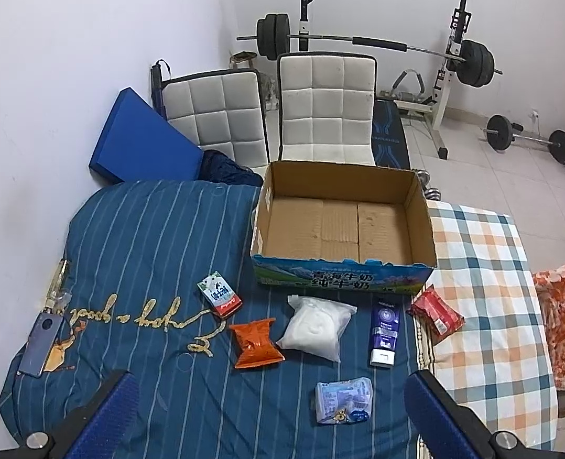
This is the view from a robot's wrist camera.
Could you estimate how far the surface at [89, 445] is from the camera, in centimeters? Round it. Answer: Looks like 6 cm.
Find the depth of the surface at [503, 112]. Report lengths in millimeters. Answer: Around 2261 mm.
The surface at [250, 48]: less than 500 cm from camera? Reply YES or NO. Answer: YES
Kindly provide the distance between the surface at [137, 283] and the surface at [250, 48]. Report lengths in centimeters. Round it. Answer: Somewhere around 208 cm.
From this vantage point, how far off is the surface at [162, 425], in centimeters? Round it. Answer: Maybe 48 cm.
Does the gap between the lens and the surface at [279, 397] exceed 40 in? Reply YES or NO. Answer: NO
